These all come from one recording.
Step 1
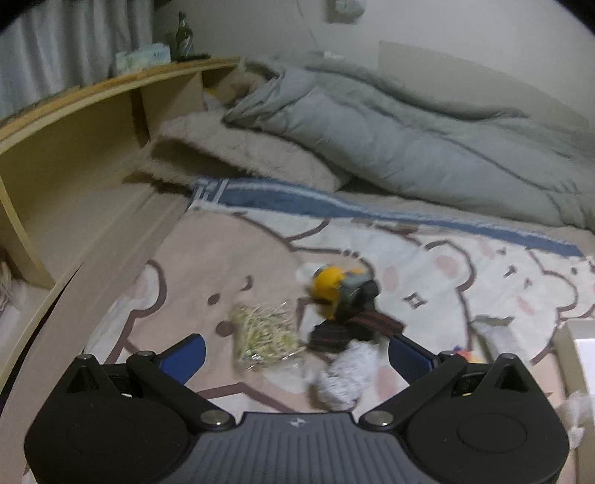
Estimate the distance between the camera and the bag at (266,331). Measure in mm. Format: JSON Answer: {"estimate_mm": 320}
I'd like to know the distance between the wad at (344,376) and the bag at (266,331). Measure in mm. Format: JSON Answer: {"estimate_mm": 106}
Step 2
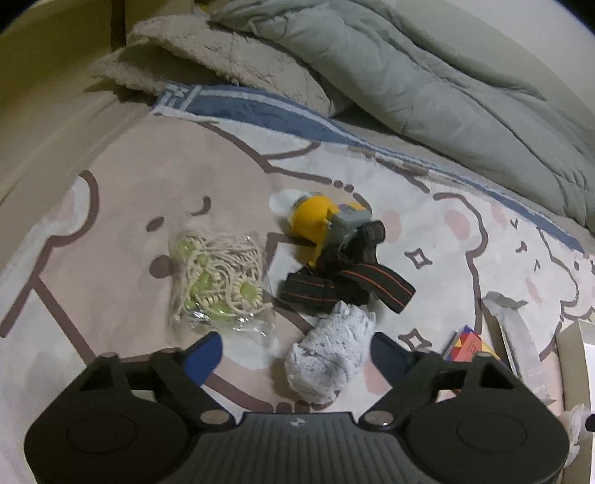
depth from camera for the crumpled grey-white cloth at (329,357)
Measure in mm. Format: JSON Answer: {"estimate_mm": 185}
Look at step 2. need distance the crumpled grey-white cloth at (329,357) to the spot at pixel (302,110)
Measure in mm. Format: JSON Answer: {"estimate_mm": 383}
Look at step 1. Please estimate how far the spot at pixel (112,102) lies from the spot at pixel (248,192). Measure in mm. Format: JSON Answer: {"estimate_mm": 630}
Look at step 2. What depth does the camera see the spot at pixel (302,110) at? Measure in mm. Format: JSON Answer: {"estimate_mm": 396}
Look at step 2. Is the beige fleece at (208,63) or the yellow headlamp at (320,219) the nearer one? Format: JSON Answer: {"estimate": "yellow headlamp"}
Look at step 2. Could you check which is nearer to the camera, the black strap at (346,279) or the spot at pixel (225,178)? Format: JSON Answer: {"estimate": "black strap at (346,279)"}
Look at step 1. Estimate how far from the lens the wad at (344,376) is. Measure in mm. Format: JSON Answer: {"estimate_mm": 268}
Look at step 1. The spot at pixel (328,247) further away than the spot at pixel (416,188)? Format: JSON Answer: {"estimate": false}
